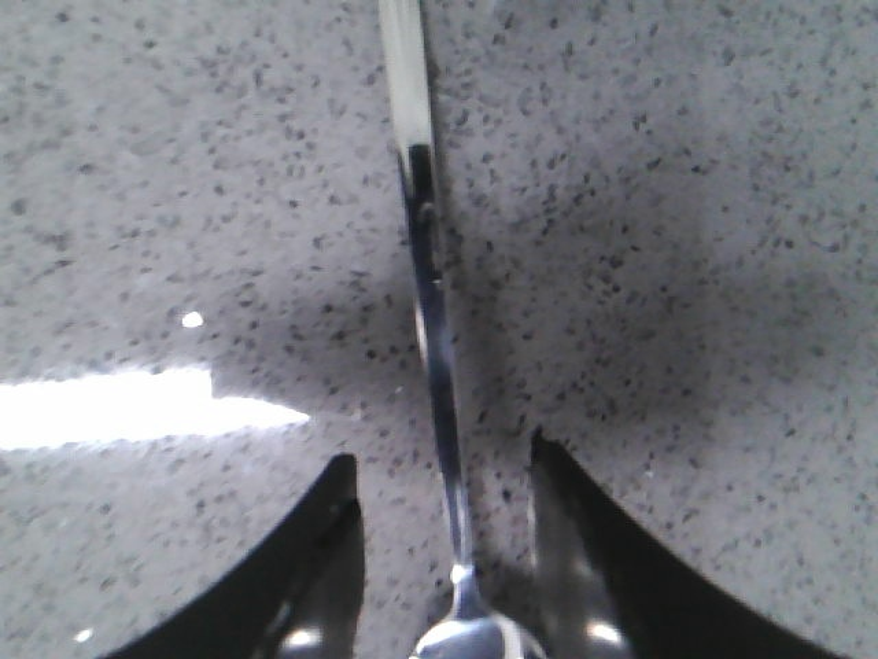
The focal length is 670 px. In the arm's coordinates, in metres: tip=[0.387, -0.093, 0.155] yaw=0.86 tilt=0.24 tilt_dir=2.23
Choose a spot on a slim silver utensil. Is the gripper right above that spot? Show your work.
Slim silver utensil: at (473, 632)
Where the gripper would land: (440, 423)
Gap right in the image: about 0.007 m
Gap up in the image: about -0.052 m
Image right, in the arm's axes = (cos(yaw), sin(yaw)) = (cos(0.86), sin(0.86)) = (0.652, 0.758)
Image up, in the arm's axes = (-sin(yaw), cos(yaw)) = (-0.758, 0.652)
Move = gap right * image right + gap up * image up = 0.007 * (0.652, 0.758) + (-0.052) * (-0.758, 0.652) = (0.044, -0.029) m
Goal = tip + move = (0.387, -0.093) + (0.044, -0.029) = (0.431, -0.122) m
Distance to move = sqrt(0.044^2 + (-0.029)^2) = 0.053 m
Lined up (within 0.02 m)? 0.053 >= 0.02, so no
